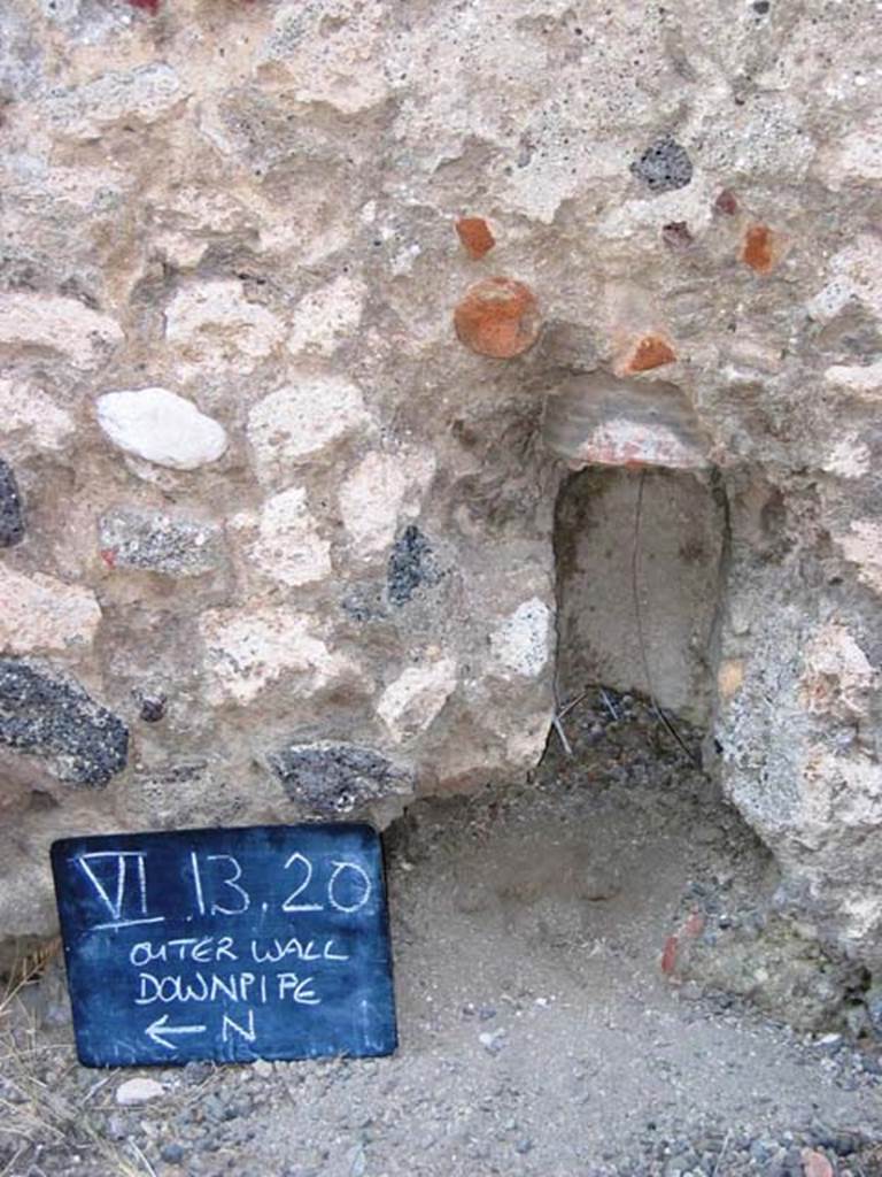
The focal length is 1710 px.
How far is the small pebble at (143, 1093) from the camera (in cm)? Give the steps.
Endpoints: (115, 1100), (163, 1084)
True span ≈ 5.4 cm
Apparent span = √((163 - 115)² + (1100 - 1084)²) = 51 px
Depth = focal length × true span / apparent span = 1710 × 5.4 / 51 = 181.1 cm
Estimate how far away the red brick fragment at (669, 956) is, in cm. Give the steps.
Endpoints: (674, 936), (666, 975)
True span ≈ 4.5 cm
Apparent span = √((674 - 666)² + (975 - 936)²) = 40 px
Depth = focal length × true span / apparent span = 1710 × 4.5 / 40 = 192.4 cm
